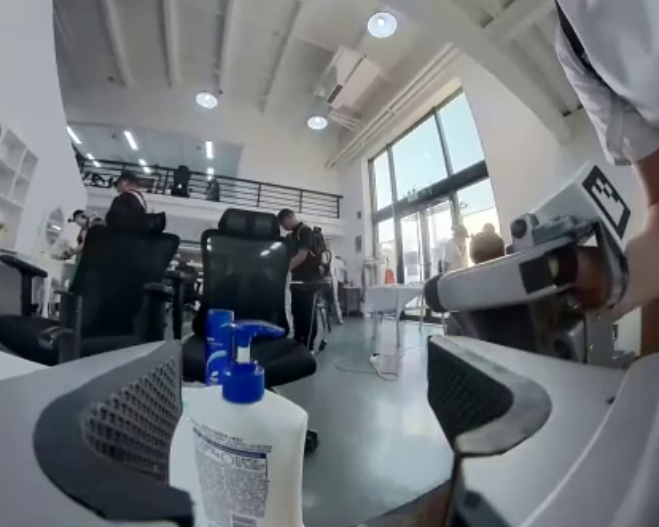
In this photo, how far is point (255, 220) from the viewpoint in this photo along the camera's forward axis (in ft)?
4.46

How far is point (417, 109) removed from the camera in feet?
14.58

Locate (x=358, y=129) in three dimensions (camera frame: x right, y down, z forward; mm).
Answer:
(879, -3657, 5941)

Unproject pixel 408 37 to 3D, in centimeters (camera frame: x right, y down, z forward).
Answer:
(181.8, -464.6, 361.5)

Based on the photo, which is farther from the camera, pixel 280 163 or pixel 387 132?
pixel 280 163

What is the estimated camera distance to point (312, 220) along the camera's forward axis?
7.01m

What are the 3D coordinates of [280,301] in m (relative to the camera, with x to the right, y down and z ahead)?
(-0.265, 0.215, 1.312)

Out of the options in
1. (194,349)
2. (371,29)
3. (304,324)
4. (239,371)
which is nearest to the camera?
(239,371)

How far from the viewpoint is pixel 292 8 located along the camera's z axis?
3217 millimetres

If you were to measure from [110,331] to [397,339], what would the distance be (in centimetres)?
311.4

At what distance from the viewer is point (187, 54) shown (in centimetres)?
397.8

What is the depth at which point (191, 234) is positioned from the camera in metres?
5.67

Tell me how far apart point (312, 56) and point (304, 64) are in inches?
12.38

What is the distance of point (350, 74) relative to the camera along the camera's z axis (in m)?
4.20

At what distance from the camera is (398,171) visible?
18.904 feet

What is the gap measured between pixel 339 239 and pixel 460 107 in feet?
16.24

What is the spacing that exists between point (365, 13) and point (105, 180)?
287.76 inches

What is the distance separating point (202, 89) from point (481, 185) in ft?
24.47

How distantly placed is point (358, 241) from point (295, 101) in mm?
4567

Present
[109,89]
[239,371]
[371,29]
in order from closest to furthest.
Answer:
[239,371]
[371,29]
[109,89]

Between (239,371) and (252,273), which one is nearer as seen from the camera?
(239,371)

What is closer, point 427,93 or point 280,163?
point 427,93

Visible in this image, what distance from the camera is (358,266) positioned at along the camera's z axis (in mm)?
6683
